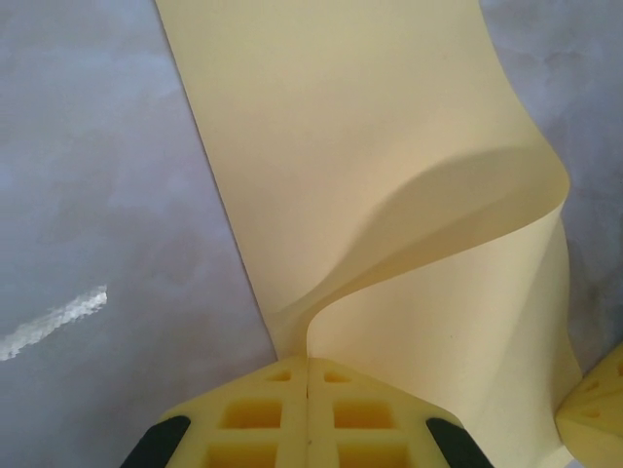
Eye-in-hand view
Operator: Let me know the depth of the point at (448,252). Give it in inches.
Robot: 4.4 in.
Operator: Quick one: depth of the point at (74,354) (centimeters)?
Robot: 8.2 cm.
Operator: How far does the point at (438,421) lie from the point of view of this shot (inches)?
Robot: 2.4 in.
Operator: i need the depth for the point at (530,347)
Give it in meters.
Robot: 0.123 m.
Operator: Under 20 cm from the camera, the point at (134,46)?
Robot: Yes.
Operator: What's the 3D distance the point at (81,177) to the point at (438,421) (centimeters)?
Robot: 8.5 cm.
